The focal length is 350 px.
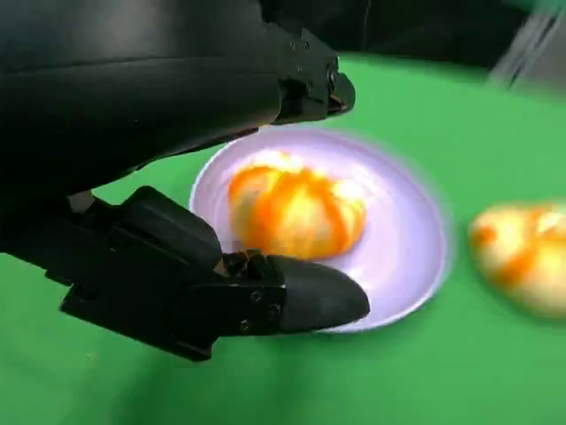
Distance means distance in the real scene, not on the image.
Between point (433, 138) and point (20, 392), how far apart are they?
0.409m

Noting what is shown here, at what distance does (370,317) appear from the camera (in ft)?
0.723

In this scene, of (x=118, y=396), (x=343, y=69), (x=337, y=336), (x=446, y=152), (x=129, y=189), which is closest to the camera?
(x=118, y=396)

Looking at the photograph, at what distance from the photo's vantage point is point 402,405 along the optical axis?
7.88 inches

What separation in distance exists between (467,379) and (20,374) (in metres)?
0.259

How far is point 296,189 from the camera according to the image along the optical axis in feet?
0.767

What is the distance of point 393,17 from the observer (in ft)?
2.645

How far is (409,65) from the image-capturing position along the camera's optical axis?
1.685ft

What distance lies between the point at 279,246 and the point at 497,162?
286 mm

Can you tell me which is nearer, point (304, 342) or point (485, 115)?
point (304, 342)

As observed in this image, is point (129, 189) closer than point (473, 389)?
No

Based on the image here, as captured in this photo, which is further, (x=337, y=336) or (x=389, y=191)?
(x=389, y=191)

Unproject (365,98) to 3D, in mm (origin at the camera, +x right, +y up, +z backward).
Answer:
(97, 143, -431)

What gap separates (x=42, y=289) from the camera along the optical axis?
220 mm

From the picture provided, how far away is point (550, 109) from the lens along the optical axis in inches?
18.74

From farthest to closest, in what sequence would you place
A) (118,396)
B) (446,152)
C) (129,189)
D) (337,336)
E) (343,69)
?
(343,69) → (446,152) → (129,189) → (337,336) → (118,396)

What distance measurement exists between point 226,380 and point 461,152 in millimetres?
330

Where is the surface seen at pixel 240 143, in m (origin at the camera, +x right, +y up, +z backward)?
(-0.041, 0.062, -0.310)

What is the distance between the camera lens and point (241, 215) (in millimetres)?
238

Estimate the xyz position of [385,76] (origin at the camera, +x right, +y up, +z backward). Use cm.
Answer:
(13.5, 19.1, -48.0)

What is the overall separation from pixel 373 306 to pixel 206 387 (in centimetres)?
11.7

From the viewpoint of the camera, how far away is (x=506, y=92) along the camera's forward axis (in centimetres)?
49.4

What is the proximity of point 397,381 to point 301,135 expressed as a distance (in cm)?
22.3
